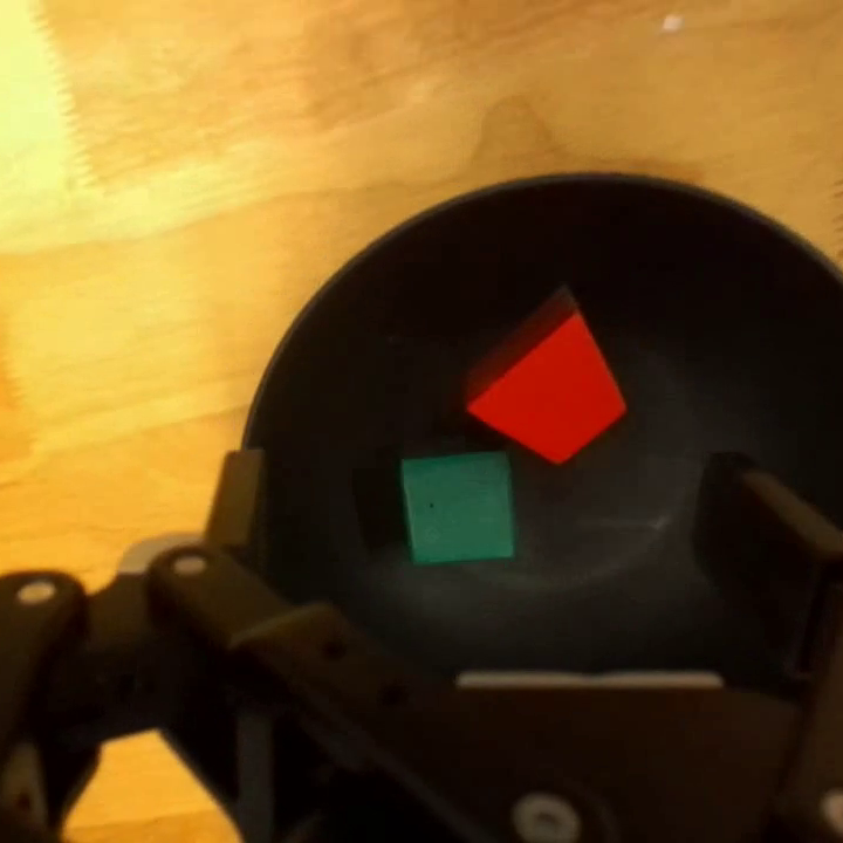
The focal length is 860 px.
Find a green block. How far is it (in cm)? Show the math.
Position in the image: (456, 487)
Endpoints: (406, 512), (511, 504)
Apparent span = √((511 − 406)² + (512 − 504)²) = 105 px
True span ≈ 3.3 cm
Depth = focal length × true span ÷ apparent span = 860 × 3.3 ÷ 105 = 27.0 cm
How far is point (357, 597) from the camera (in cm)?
28.2
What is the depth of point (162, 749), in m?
0.33
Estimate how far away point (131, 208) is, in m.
0.28
